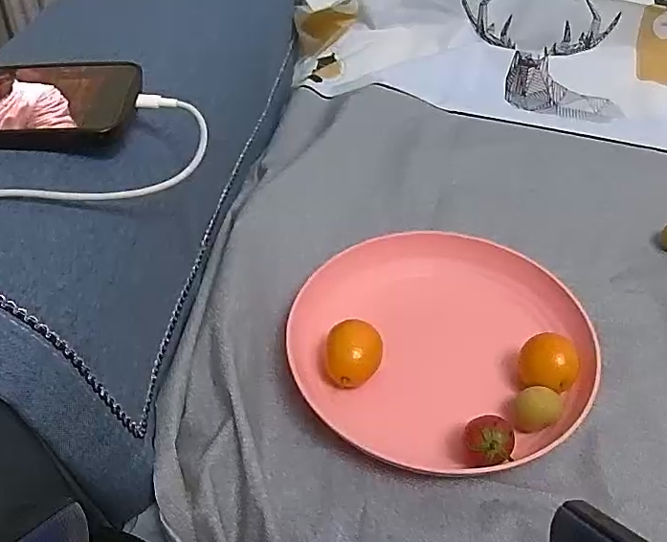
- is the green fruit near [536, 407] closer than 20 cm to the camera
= no
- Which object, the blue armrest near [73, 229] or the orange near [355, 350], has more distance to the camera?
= orange
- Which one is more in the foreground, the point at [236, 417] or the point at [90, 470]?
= point at [90, 470]
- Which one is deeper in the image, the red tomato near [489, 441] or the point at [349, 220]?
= point at [349, 220]
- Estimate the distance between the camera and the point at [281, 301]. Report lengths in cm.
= 47.2
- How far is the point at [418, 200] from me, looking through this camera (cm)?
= 58.1
